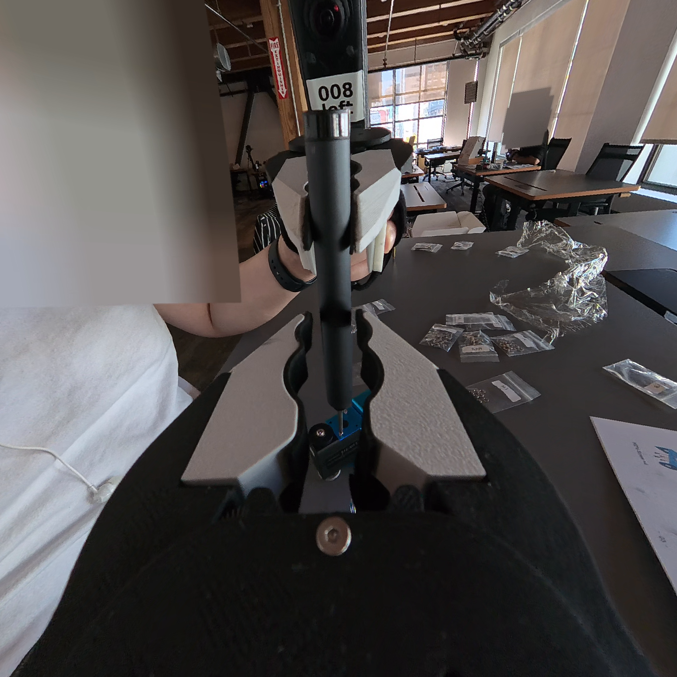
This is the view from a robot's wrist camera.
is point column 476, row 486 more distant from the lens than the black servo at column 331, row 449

No.

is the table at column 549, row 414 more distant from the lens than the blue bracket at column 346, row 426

Yes.

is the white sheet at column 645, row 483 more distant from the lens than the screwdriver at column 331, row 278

Yes.

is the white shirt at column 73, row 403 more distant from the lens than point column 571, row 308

No.

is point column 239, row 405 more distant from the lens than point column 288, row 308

No.

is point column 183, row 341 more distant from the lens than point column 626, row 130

No.

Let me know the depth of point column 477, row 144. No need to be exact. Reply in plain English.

The camera is separated from point column 477, row 144 by 158 inches.

